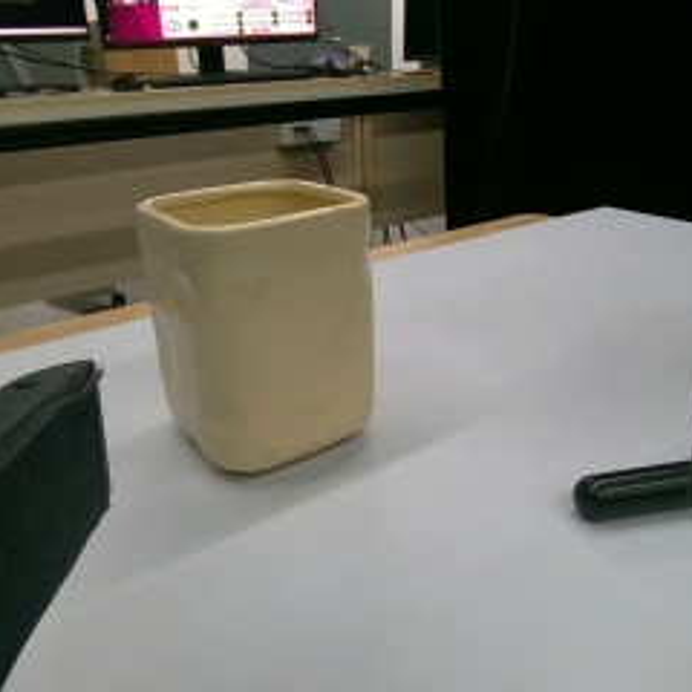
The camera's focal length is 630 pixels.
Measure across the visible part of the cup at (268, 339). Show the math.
True size ≈ 13.2 cm
Endpoints: (249, 182), (284, 463)
Size in the image = √((284 - 249)² + (463 - 182)²) = 283 px
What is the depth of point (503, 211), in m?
1.614
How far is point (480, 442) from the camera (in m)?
0.285
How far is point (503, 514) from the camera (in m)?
0.239
